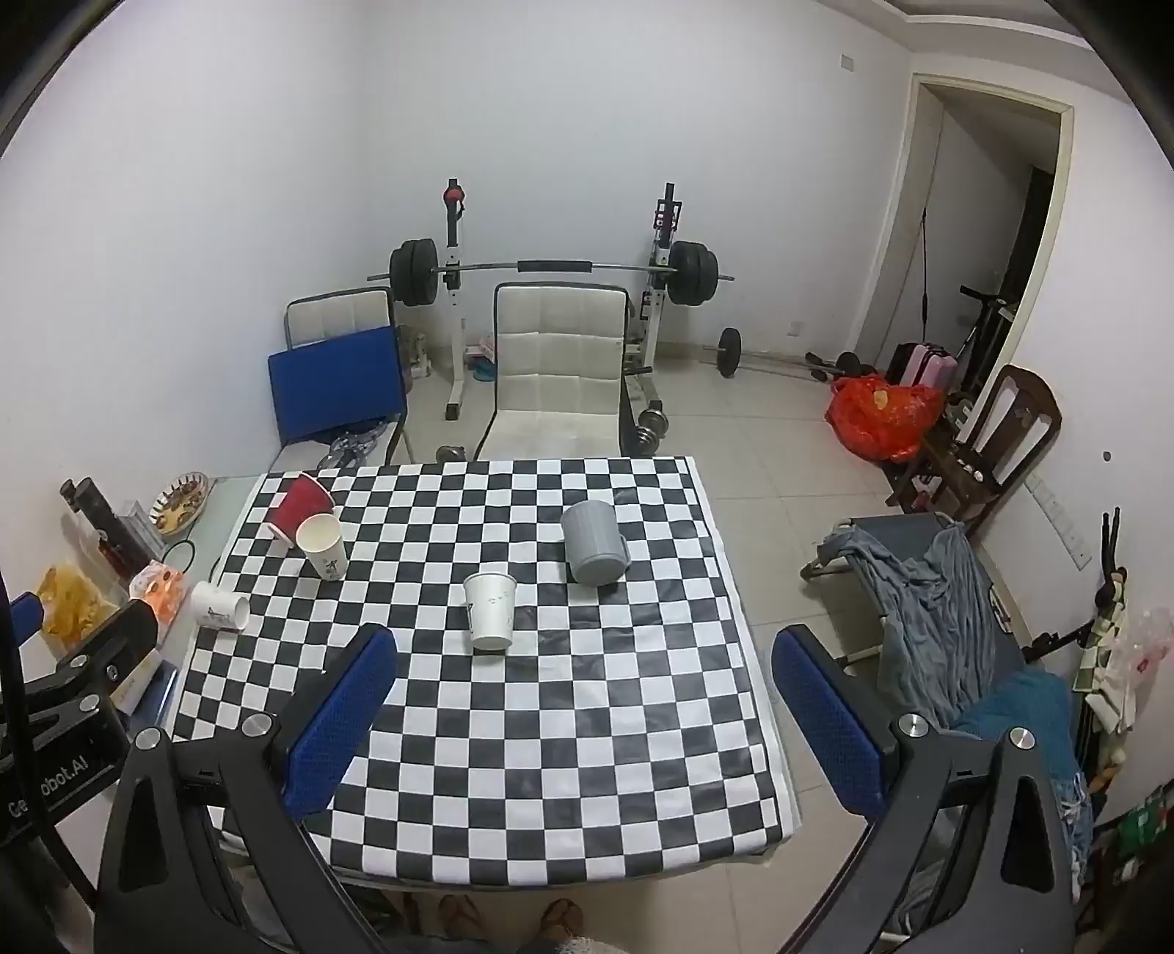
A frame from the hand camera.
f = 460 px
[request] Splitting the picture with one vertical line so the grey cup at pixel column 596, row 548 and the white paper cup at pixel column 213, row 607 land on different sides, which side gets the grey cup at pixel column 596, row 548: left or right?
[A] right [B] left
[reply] [A] right
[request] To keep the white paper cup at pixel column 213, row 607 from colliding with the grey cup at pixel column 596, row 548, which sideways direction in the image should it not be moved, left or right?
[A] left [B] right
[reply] [B] right
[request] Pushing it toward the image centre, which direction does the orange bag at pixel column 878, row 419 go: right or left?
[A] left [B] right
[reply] [A] left
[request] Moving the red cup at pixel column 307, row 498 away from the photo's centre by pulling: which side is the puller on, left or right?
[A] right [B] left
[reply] [B] left
